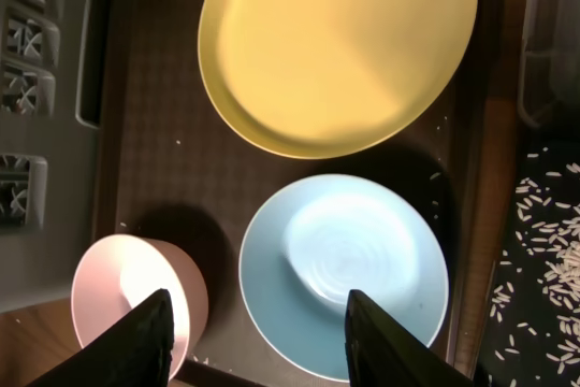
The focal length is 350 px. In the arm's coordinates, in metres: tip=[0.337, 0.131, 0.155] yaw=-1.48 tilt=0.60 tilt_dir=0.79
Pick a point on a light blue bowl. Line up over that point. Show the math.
Light blue bowl: at (337, 238)
Spot straight below the gripper: (348, 247)
Error right in the picture ≈ -0.007 m
Error up in the picture ≈ 0.007 m
Picture right, in the arm's axes = (cos(yaw), sin(yaw)) = (cos(-1.48), sin(-1.48)) = (0.091, -0.996)
Picture up, in the arm's axes = (-sin(yaw), cos(yaw)) = (0.996, 0.091)
Move = error right · picture right + error up · picture up = -0.007 · (0.091, -0.996) + 0.007 · (0.996, 0.091) = (0.006, 0.008) m
New position = tip + move = (0.337, 0.131) + (0.006, 0.008) = (0.343, 0.139) m
Distance to move = √(0.006² + 0.008²) = 0.010 m
Already lined up (within 0.02 m)? 0.010 < 0.02, so yes
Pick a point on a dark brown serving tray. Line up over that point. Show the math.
Dark brown serving tray: at (187, 178)
Spot straight below the gripper: (348, 247)
Error right in the picture ≈ -0.133 m
Error up in the picture ≈ 0.049 m
Picture right, in the arm's axes = (cos(yaw), sin(yaw)) = (cos(-1.48), sin(-1.48)) = (0.091, -0.996)
Picture up, in the arm's axes = (-sin(yaw), cos(yaw)) = (0.996, 0.091)
Move = error right · picture right + error up · picture up = -0.133 · (0.091, -0.996) + 0.049 · (0.996, 0.091) = (0.037, 0.137) m
New position = tip + move = (0.337, 0.131) + (0.037, 0.137) = (0.374, 0.268) m
Distance to move = √(0.037² + 0.137²) = 0.142 m
Already lined up (within 0.02 m)? 0.142 ≥ 0.02, so no
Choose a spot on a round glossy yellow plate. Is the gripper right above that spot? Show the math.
Round glossy yellow plate: at (325, 70)
Spot straight below the gripper: (348, 247)
Error right in the picture ≈ -0.016 m
Error up in the picture ≈ 0.125 m
Picture right, in the arm's axes = (cos(yaw), sin(yaw)) = (cos(-1.48), sin(-1.48)) = (0.091, -0.996)
Picture up, in the arm's axes = (-sin(yaw), cos(yaw)) = (0.996, 0.091)
Move = error right · picture right + error up · picture up = -0.016 · (0.091, -0.996) + 0.125 · (0.996, 0.091) = (0.123, 0.027) m
New position = tip + move = (0.337, 0.131) + (0.123, 0.027) = (0.460, 0.158) m
Distance to move = √(0.123² + 0.027²) = 0.126 m
Lined up (within 0.02 m)? 0.126 ≥ 0.02, so no
